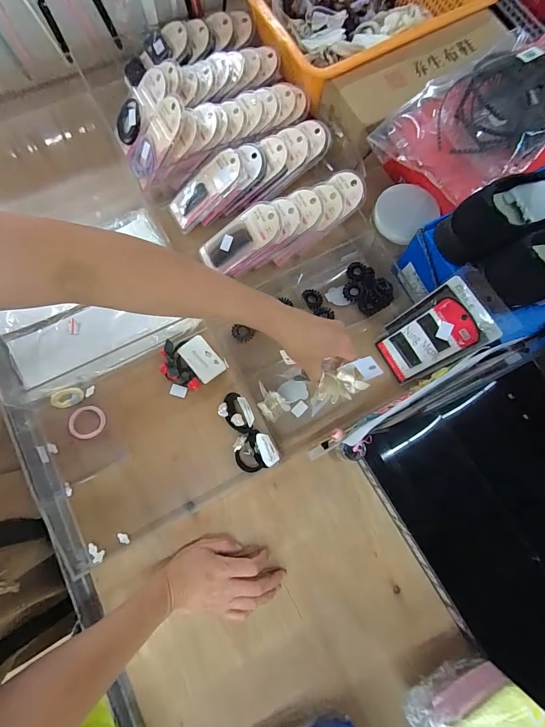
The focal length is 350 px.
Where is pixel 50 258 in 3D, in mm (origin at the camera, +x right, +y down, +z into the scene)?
(-170, -80, 269)

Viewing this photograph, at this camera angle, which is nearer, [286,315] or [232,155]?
[286,315]

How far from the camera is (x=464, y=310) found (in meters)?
0.455

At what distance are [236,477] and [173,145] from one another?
50.5 centimetres

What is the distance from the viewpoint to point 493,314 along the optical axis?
0.435 meters

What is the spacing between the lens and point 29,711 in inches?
10.85

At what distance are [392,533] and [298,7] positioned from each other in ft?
2.888

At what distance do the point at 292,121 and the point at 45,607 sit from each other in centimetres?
81.3

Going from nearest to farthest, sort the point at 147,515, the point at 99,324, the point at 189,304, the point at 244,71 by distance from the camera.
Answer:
the point at 189,304 < the point at 147,515 < the point at 99,324 < the point at 244,71

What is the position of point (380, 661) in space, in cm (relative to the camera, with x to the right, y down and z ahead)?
(13.8, 38.1, 45.0)

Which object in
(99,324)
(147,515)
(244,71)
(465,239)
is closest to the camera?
(465,239)

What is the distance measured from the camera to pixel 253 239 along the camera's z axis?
529 mm

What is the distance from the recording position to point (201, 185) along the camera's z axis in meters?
0.564

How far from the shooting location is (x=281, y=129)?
57.8 centimetres

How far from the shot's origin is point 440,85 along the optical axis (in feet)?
1.635

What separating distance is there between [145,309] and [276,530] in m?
0.345

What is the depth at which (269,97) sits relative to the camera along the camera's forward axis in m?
0.566

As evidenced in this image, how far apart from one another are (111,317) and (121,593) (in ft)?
1.255

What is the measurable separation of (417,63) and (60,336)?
0.686 meters

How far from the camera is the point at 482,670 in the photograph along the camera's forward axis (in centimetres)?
40.0

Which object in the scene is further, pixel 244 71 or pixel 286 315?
pixel 244 71

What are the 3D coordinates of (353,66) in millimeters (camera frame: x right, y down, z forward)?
(122, -447, 531)

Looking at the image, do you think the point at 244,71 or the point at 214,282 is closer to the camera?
the point at 214,282
